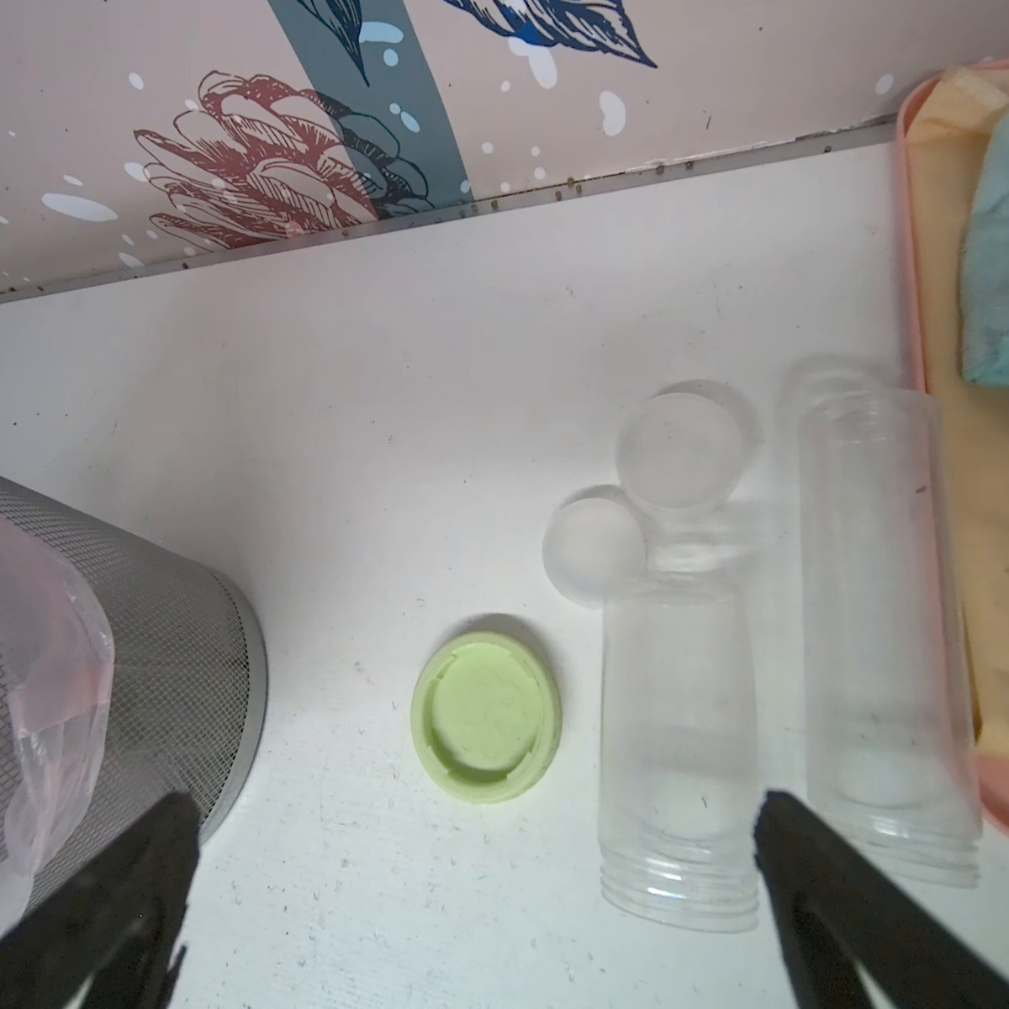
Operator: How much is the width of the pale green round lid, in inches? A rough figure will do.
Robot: I'd put it at 3 inches.
